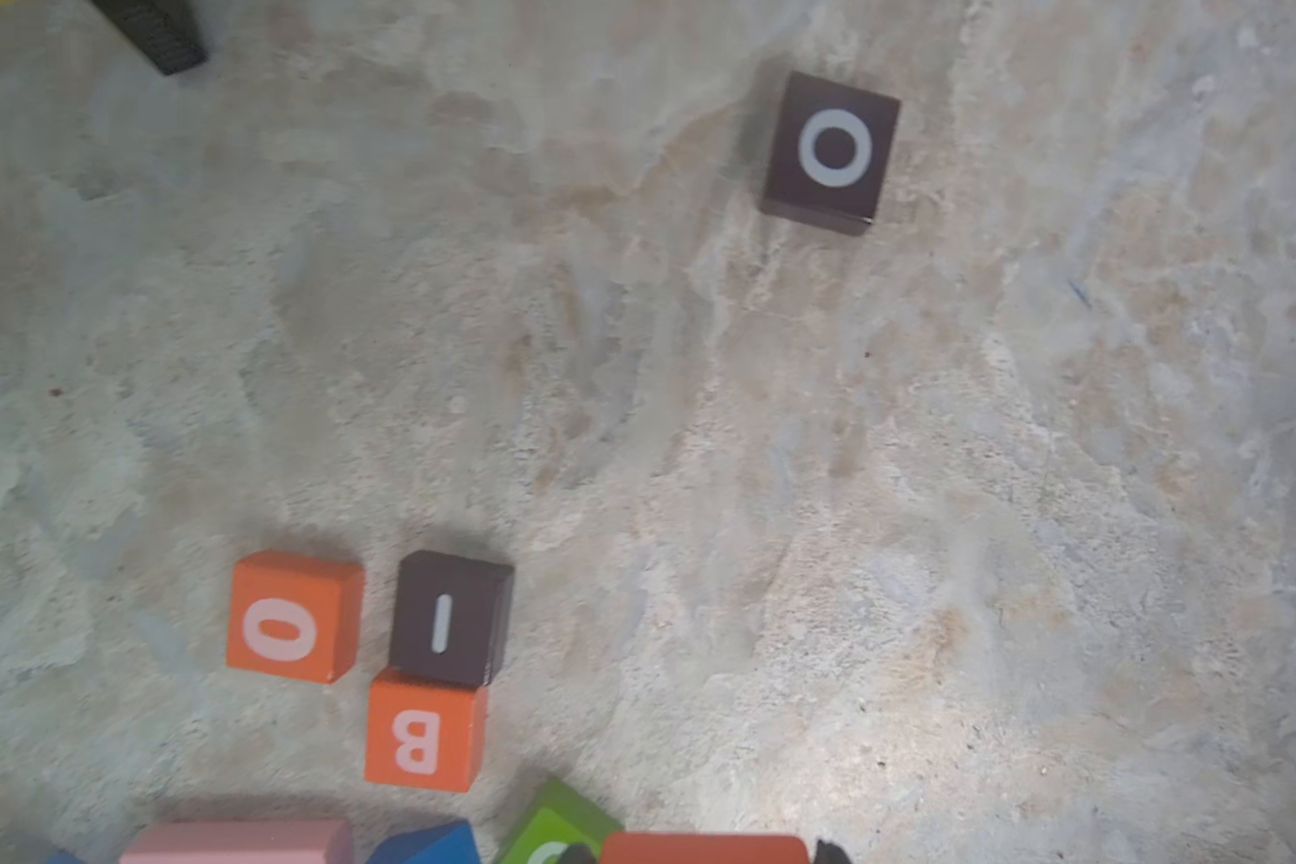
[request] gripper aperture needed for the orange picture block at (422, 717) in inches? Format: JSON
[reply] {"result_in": 1.2}
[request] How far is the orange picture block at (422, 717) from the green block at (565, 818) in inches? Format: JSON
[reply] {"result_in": 1.9}
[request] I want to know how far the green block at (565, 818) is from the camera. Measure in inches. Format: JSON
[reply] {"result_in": 7.4}
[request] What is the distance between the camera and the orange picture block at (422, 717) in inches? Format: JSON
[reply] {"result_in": 7.1}
